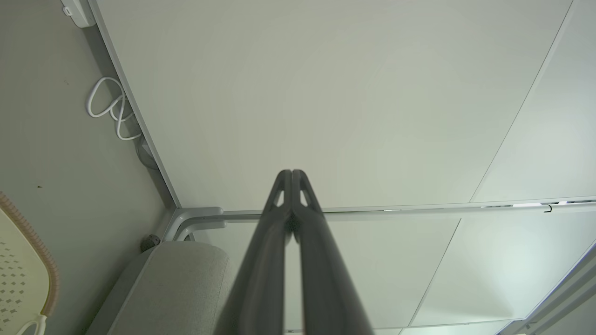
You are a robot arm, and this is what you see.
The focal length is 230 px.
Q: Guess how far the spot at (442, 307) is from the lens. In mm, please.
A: about 1357 millimetres
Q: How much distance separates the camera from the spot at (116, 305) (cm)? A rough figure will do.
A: about 52 centimetres
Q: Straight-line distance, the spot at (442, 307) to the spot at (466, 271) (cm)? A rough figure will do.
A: about 39 centimetres
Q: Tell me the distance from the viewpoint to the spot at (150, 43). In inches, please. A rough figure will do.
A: about 22 inches
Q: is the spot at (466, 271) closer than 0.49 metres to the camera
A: no
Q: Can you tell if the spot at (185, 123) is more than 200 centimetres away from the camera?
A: no
